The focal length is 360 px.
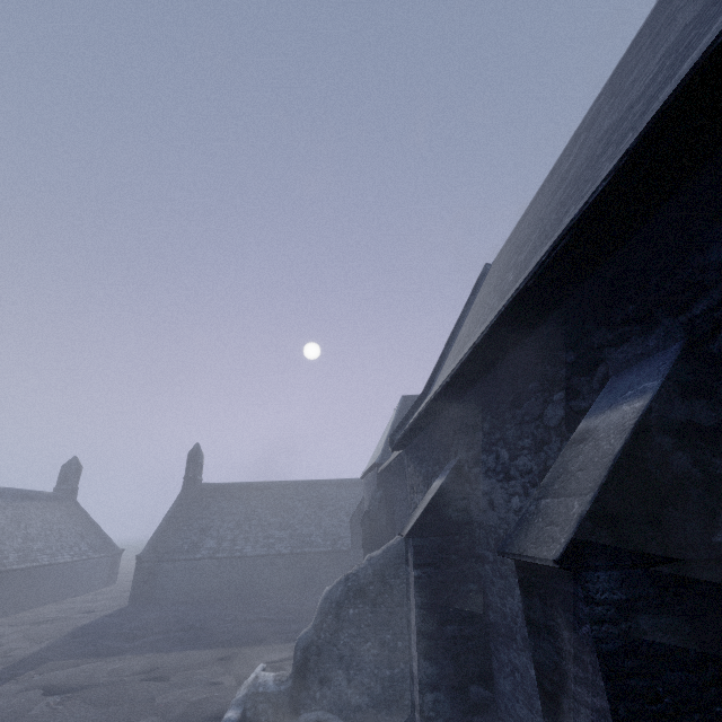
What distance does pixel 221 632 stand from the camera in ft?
61.8

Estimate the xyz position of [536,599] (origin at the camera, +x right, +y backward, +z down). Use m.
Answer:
(0.98, -2.02, 1.33)

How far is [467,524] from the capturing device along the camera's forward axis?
573 centimetres

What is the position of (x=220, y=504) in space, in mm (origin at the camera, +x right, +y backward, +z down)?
(-13204, -33938, 13522)

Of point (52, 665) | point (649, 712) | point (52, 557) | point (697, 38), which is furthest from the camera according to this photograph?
point (52, 557)

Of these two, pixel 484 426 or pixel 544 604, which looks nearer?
pixel 544 604

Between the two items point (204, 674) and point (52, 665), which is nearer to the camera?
point (204, 674)

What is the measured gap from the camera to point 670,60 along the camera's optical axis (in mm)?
3662

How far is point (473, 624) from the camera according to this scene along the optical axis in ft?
17.2

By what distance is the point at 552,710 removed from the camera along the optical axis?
6.17 ft

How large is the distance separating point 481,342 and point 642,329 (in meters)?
1.74

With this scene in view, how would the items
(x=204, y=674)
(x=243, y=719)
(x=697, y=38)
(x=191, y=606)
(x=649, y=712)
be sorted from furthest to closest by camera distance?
(x=191, y=606) > (x=204, y=674) > (x=243, y=719) > (x=697, y=38) > (x=649, y=712)

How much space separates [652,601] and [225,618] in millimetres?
26283

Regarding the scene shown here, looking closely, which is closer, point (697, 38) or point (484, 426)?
point (697, 38)

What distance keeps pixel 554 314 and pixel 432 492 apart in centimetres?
374

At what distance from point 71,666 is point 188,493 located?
20850 mm

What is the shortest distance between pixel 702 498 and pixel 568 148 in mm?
9123

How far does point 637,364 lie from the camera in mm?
2594

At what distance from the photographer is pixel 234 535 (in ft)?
100

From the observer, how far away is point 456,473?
19.8ft

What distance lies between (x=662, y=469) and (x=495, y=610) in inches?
162

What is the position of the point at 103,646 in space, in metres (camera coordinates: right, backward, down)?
(-12.36, -17.31, 13.71)

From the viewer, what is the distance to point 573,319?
130 inches
